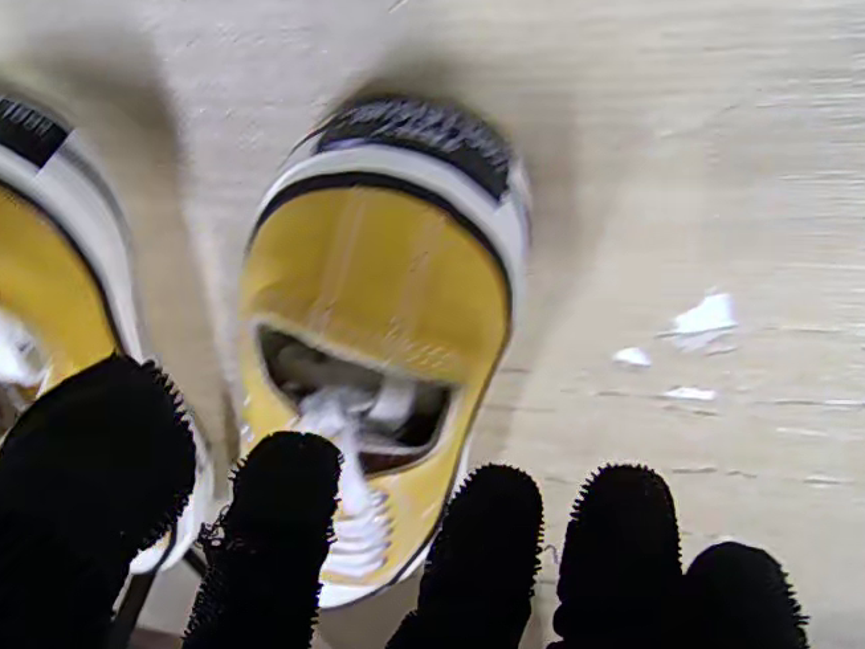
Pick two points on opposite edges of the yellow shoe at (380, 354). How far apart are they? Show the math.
Real size ≈ 5.3 cm
Edge pixels: (241, 328), (492, 376)
Size in the image = √((492 - 241)² + (376 - 328)²) = 256 px
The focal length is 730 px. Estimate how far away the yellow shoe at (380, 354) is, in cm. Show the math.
Depth = focal length × real size / size in the image = 730 × 5.3 / 256 = 15.1 cm
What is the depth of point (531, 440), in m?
0.267
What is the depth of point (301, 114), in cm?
17.6
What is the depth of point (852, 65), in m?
0.134
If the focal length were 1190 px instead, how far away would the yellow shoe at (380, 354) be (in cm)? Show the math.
Depth = focal length × real size / size in the image = 1190 × 5.3 / 256 = 24.6 cm
